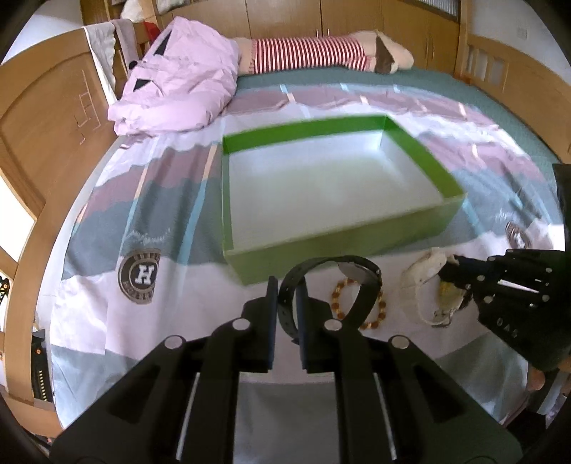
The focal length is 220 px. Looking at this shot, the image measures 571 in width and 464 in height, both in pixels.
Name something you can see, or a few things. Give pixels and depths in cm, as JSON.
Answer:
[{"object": "red-and-white striped cushion", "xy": [307, 52], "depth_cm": 71.6}, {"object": "green box", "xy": [321, 247], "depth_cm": 19.1}, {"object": "bedsheet", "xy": [107, 221], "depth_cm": 31.0}, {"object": "black watch", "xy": [370, 292], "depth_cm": 13.3}, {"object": "lilac garment", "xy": [178, 93], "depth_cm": 45.6}]

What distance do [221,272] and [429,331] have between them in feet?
0.779

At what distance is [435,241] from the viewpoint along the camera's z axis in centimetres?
23.4

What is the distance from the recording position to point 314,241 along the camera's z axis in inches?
7.15

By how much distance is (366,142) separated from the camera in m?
0.341

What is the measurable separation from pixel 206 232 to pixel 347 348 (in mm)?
245

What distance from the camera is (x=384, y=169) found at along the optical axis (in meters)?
0.320

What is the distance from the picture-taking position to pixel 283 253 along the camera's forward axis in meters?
0.186

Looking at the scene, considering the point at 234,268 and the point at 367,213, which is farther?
the point at 367,213

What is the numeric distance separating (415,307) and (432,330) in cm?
3.5

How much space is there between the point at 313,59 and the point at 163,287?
3.220 ft

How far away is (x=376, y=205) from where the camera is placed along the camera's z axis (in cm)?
27.7

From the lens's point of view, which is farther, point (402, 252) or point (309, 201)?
point (309, 201)

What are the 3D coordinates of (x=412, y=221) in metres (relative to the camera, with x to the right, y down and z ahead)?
(0.128, -0.006, 0.194)

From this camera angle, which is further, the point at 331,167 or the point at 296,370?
the point at 331,167

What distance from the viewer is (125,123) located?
41.9cm

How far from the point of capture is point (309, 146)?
0.330 meters

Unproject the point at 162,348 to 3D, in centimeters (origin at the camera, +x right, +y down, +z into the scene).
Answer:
(-4.4, 4.4, 6.0)
